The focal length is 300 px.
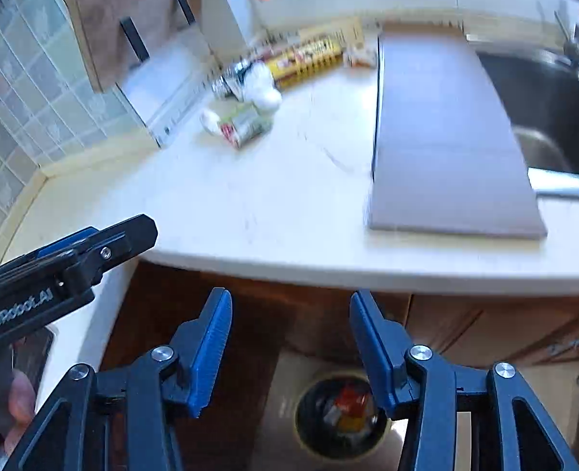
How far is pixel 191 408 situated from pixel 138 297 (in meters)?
0.355

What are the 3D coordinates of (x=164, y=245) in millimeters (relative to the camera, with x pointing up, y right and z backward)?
(-12, -137, -305)

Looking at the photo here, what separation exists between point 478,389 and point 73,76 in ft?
1.838

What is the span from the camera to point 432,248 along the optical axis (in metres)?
0.220

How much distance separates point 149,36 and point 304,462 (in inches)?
44.33

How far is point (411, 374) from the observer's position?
7.5 cm

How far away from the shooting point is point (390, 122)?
0.301 m

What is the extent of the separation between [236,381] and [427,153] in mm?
687

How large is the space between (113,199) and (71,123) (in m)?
0.216

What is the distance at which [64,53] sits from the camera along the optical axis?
0.287 metres

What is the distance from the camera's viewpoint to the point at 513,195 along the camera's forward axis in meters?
0.211

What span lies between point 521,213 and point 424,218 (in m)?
0.094

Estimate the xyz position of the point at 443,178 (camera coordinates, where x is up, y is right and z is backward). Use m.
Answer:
(0.050, 0.140, -0.242)

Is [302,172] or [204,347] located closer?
[204,347]

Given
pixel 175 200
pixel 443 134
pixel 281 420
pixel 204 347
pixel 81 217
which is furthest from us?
pixel 281 420

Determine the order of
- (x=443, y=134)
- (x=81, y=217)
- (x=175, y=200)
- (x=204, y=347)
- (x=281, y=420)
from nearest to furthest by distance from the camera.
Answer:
(x=204, y=347), (x=443, y=134), (x=175, y=200), (x=81, y=217), (x=281, y=420)

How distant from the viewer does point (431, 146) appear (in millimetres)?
267

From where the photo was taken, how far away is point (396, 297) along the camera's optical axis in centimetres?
25.8

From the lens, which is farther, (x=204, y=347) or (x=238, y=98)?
(x=238, y=98)

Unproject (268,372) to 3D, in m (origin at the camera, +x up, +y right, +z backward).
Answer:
(-0.430, -0.064, -0.867)

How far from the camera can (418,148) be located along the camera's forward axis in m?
0.270

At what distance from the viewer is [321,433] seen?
0.716 m

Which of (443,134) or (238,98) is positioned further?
(238,98)
